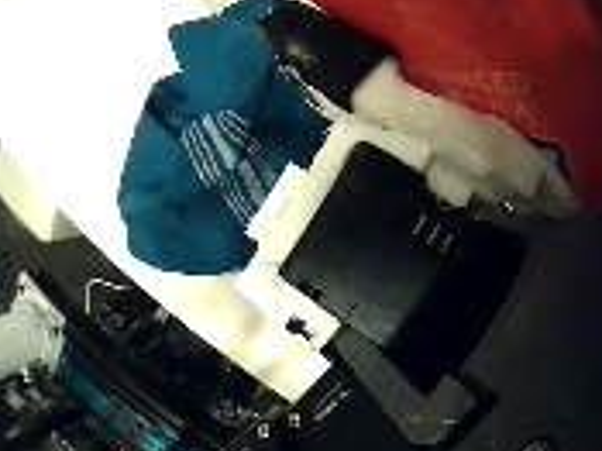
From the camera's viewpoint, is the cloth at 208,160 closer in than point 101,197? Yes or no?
yes
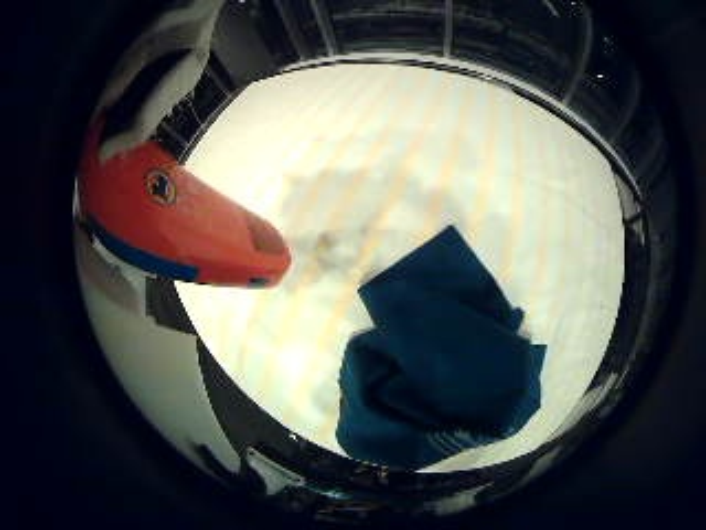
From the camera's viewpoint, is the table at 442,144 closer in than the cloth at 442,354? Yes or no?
no
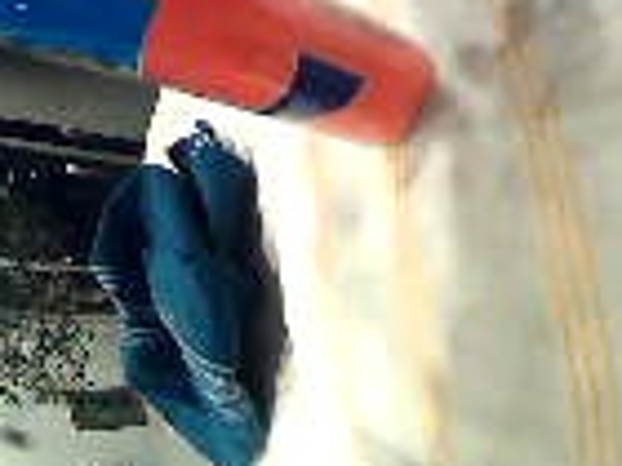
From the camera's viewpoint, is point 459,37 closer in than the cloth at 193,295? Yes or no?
yes
